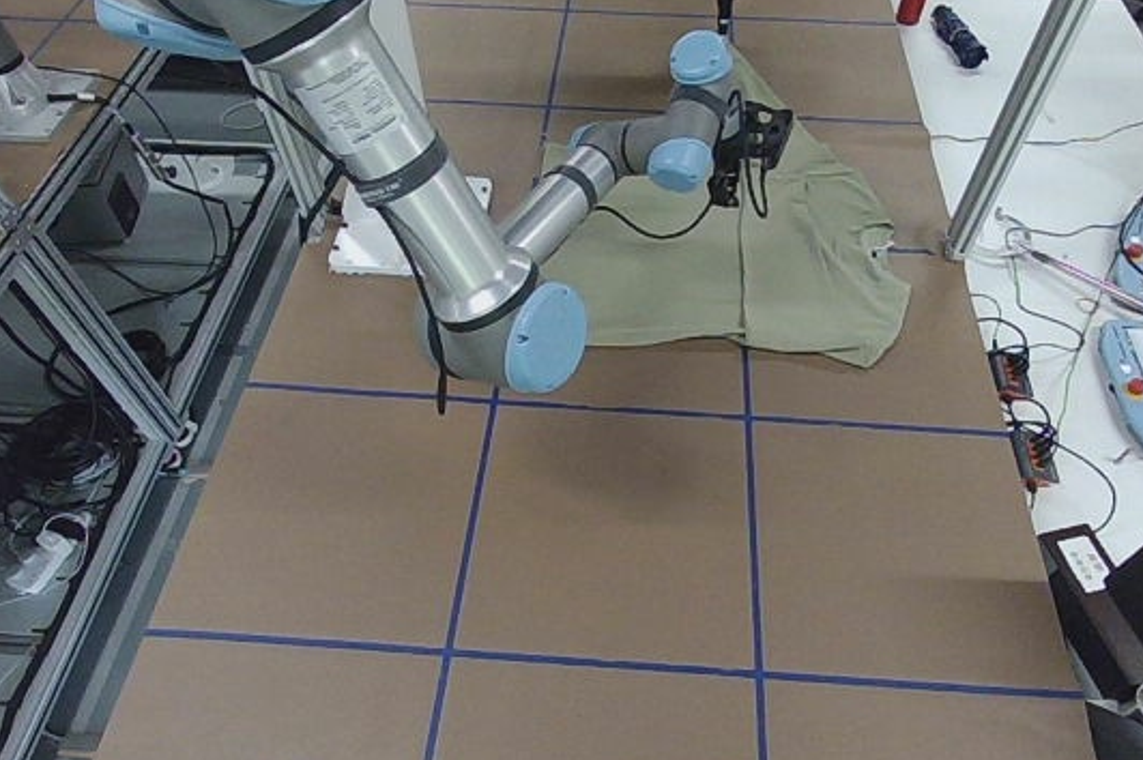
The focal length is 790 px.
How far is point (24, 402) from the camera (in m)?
2.141
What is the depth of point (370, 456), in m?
1.194
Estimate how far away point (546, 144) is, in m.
1.627
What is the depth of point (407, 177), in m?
0.693
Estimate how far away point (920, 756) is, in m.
0.951
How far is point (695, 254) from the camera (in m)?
1.449
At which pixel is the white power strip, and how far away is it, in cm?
(52, 550), 184.3 cm
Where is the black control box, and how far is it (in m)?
(106, 202), 2.389 m
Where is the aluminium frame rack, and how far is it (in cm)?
(74, 391), 209.7 cm
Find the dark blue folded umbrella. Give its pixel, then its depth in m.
(963, 44), 1.986 m
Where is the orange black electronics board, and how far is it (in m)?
(1010, 372), 1.374 m
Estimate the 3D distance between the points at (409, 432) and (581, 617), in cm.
39.9
